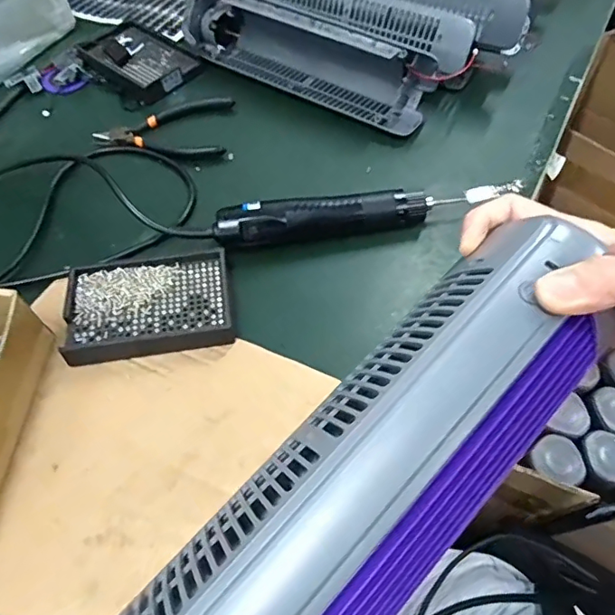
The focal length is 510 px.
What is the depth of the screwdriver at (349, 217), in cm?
48.2
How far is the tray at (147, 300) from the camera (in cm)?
43.9
